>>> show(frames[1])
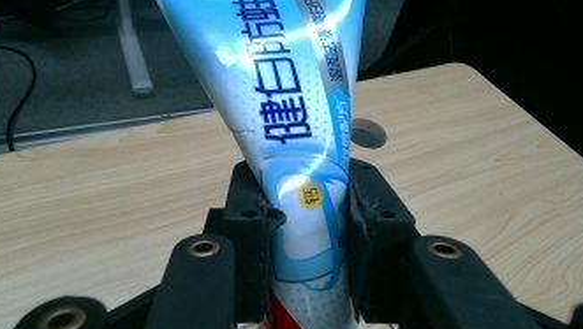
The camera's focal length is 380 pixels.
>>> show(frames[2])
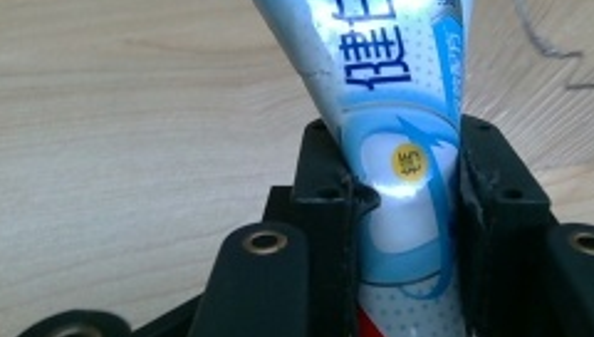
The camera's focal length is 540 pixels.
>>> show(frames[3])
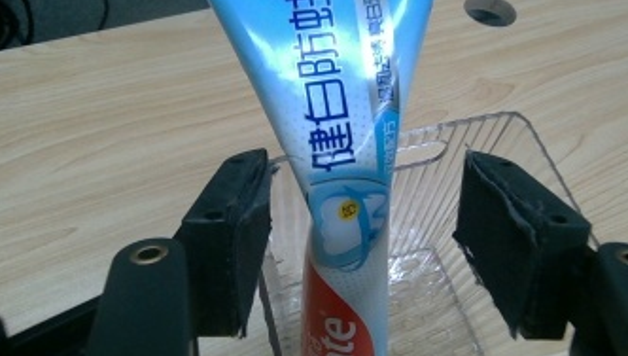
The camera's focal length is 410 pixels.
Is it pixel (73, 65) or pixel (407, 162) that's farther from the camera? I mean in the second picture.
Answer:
pixel (73, 65)
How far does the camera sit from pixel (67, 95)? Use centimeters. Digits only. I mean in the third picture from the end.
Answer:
126.5
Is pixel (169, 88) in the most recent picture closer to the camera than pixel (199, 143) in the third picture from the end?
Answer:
yep
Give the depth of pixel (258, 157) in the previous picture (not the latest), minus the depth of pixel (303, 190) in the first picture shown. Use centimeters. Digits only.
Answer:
14.6
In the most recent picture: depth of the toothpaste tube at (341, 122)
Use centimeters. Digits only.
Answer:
9.3
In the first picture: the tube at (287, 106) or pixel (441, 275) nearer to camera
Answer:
pixel (441, 275)
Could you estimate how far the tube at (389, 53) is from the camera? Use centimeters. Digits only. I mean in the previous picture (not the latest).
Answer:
8.9
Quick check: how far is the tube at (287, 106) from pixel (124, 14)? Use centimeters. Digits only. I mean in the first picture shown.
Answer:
160.1
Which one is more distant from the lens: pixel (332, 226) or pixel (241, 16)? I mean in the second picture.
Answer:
pixel (241, 16)
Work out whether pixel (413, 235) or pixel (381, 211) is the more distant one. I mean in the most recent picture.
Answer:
pixel (413, 235)
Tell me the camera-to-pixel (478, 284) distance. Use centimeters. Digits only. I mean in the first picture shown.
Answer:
6.4
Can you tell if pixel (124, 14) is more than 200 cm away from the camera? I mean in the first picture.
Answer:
nope
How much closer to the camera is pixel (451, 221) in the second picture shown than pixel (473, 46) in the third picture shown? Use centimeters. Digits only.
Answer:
25.7
